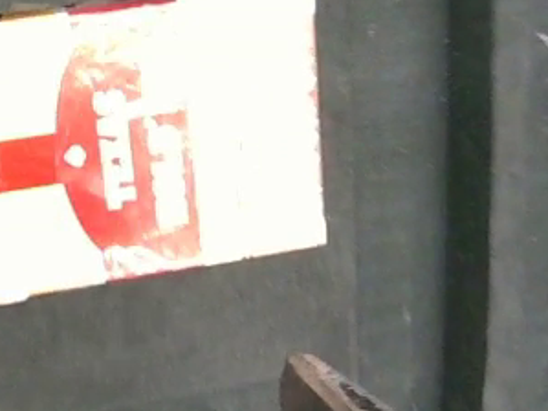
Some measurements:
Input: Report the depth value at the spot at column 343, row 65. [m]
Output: 0.208 m
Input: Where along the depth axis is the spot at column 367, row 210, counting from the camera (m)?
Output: 0.246 m
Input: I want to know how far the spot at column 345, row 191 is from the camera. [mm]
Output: 217 mm
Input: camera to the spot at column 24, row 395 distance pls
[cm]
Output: 20.2 cm
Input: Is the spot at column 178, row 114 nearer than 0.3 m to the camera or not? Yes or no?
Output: yes
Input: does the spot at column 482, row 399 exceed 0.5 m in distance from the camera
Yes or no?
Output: no
